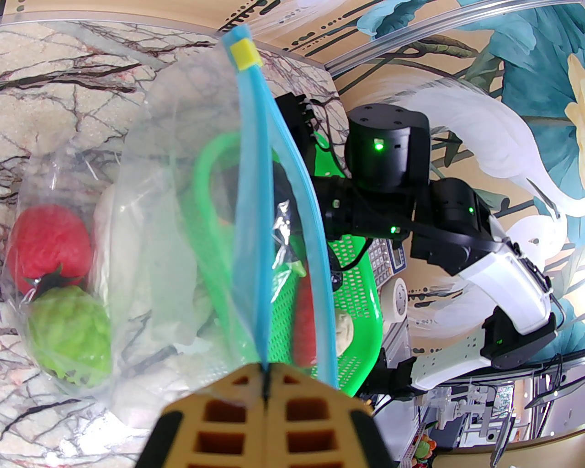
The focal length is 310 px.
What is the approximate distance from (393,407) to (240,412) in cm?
86.6

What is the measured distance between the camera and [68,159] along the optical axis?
0.842ft

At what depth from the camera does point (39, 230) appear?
17.5 centimetres

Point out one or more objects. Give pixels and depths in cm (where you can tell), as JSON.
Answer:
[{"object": "green cabbage", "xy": [68, 339]}, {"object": "red tomato", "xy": [48, 251], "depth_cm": 17.6}]

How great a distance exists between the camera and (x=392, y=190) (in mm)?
230

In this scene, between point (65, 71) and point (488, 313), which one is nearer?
point (65, 71)

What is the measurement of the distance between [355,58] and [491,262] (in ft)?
2.33

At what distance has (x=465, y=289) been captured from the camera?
2.284 feet

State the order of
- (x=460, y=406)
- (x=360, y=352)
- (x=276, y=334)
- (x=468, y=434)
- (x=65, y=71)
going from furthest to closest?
1. (x=468, y=434)
2. (x=460, y=406)
3. (x=360, y=352)
4. (x=276, y=334)
5. (x=65, y=71)

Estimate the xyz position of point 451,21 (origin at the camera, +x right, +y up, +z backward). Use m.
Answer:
(0.478, 0.523, -0.522)

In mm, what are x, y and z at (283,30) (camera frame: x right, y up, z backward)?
(37, 406, -542)

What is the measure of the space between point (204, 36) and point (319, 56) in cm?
39.8

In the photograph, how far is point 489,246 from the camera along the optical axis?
0.21 metres

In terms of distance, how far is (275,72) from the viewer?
1.822ft

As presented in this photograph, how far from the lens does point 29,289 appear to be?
0.544 feet

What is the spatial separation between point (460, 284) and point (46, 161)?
0.92 m

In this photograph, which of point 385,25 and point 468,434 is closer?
point 385,25

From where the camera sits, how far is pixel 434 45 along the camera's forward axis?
59.0cm
